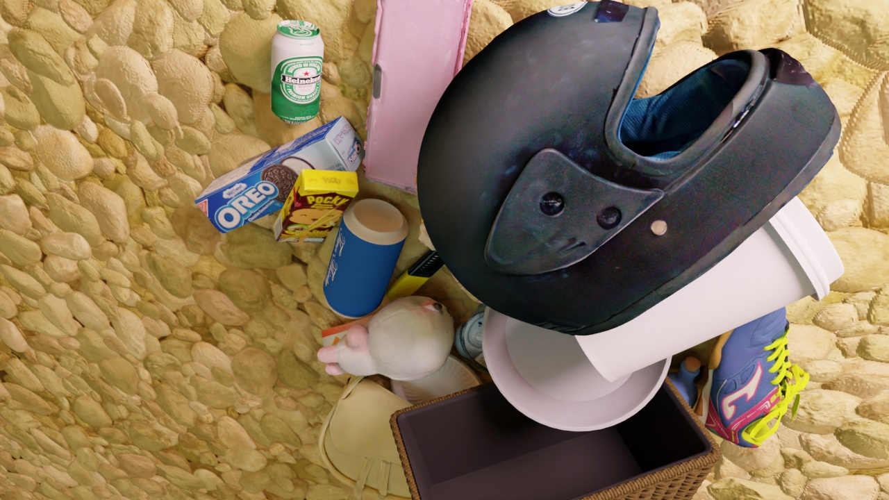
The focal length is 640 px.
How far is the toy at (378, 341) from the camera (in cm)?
82.0
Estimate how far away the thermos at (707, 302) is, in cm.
59.9
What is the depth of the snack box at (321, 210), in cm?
72.8
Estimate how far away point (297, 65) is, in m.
0.65
